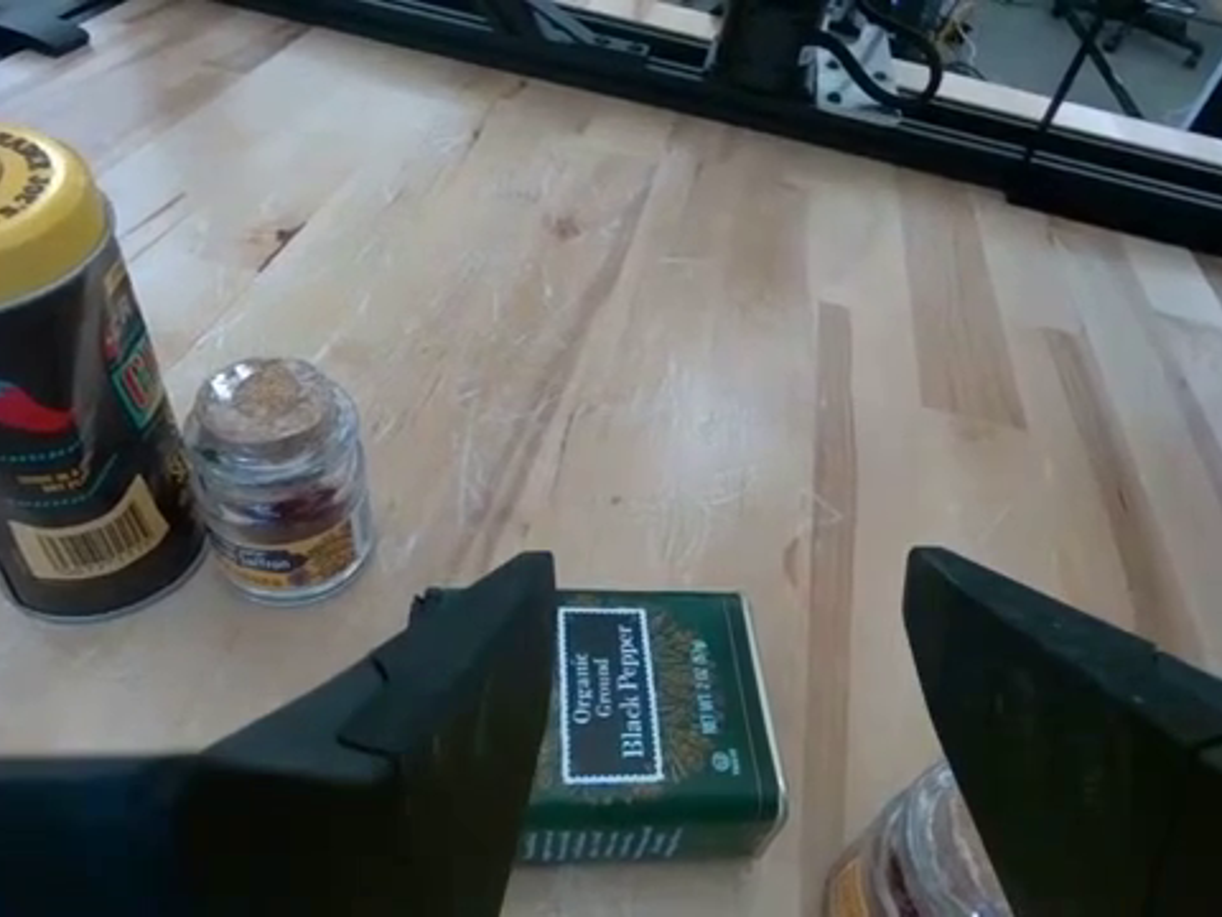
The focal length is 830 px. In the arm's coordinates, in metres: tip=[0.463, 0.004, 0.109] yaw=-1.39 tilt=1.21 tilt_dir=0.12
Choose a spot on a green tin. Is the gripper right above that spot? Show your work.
Green tin: at (660, 788)
Where the gripper would land: (612, 907)
Error right in the picture ~ 0.005 m
Error up in the picture ~ 0.012 m
Picture right, in the arm's axes = (cos(yaw), sin(yaw)) = (cos(-1.39), sin(-1.39)) = (0.180, -0.984)
Picture up, in the arm's axes = (-sin(yaw), cos(yaw)) = (0.984, 0.180)
Move = error right * picture right + error up * picture up = 0.005 * (0.180, -0.984) + 0.012 * (0.984, 0.180) = (0.013, -0.003) m
Target = tip + move = (0.463, 0.004) + (0.013, -0.003) = (0.476, 0.001) m
Distance to move = sqrt(0.013**2 + (-0.003)**2) = 0.013 m
Lined up (within 0.02 m)? 0.013 < 0.02, so yes
